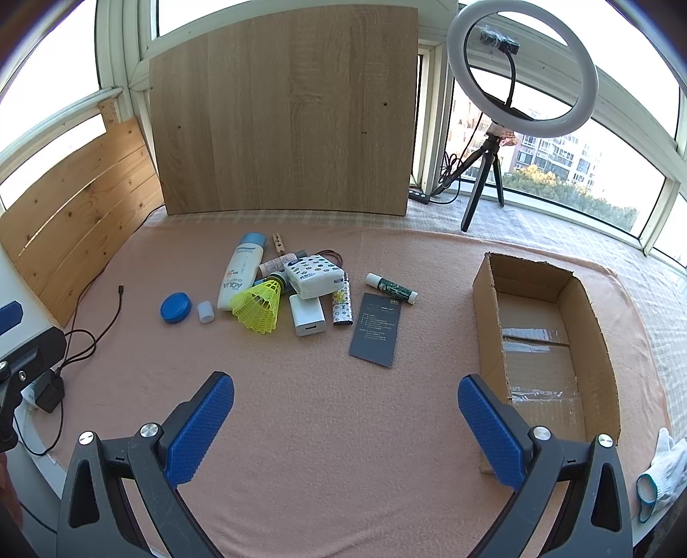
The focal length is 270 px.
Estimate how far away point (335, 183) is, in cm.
44.9
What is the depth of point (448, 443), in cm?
21.7
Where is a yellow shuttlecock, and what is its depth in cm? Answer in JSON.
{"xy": [256, 307], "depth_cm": 28.9}
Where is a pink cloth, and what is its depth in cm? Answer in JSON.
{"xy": [339, 454], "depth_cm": 21.6}
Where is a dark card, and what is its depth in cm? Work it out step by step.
Position in the image: (373, 344)
Edge pixels: (356, 324), (397, 334)
Apparent size = √((397 − 356)² + (334 − 324)²) = 42 px
Real size ≈ 4.9 cm
Depth = focal length × real size ÷ apparent size = 270 × 4.9 ÷ 42 = 31.5 cm
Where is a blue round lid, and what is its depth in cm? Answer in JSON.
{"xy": [175, 308], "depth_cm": 31.6}
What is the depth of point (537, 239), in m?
0.44
